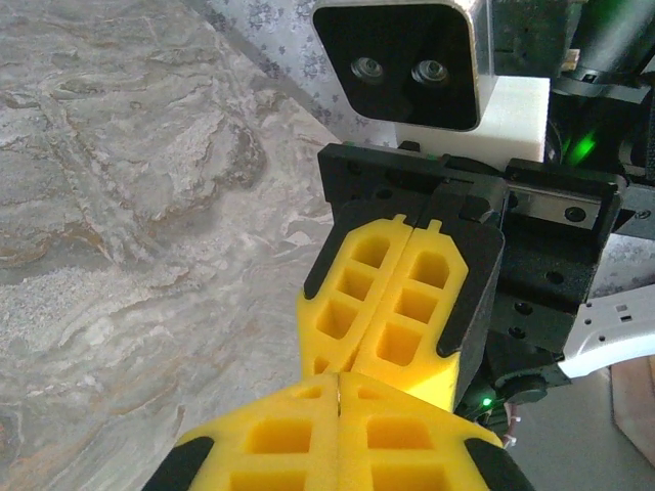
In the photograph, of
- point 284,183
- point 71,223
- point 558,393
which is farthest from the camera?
point 558,393

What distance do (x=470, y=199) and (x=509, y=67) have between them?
0.124 feet

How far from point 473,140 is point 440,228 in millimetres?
39

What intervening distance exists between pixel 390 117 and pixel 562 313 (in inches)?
3.54

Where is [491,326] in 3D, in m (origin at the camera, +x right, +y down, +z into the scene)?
(0.064, 0.033, 0.161)

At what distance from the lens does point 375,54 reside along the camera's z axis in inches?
4.04

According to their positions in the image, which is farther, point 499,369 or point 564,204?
point 499,369

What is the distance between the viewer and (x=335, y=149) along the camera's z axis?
15.3 cm

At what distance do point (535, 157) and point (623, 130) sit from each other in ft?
0.283

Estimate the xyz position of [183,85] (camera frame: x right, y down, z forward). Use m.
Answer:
(-0.187, -0.202, 0.501)

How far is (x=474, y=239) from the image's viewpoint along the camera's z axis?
0.374ft

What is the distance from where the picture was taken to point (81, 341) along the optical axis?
0.298 m

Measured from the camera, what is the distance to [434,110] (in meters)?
0.111

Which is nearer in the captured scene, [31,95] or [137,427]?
[137,427]

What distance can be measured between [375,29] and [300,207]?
1.368 feet

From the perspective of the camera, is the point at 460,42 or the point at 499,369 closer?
the point at 460,42

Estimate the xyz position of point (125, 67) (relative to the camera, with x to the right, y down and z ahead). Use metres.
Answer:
(-0.240, -0.208, 0.460)

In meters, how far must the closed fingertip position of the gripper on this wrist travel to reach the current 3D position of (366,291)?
0.037

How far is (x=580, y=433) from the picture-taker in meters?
0.603

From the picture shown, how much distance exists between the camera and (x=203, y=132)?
0.479 m

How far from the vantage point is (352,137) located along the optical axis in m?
0.703

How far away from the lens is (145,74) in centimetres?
47.4

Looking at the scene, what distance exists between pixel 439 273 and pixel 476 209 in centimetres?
2.2

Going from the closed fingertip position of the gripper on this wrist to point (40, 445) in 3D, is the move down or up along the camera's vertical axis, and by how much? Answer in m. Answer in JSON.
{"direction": "down", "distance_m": 0.093}

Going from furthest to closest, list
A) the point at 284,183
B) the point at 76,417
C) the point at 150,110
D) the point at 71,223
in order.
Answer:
the point at 284,183 > the point at 150,110 > the point at 71,223 > the point at 76,417

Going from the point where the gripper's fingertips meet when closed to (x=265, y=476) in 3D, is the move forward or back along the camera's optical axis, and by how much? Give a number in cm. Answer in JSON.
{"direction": "back", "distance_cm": 3.5}

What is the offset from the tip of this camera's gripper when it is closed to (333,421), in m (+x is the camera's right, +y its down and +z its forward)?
(-0.001, -0.006, -0.026)
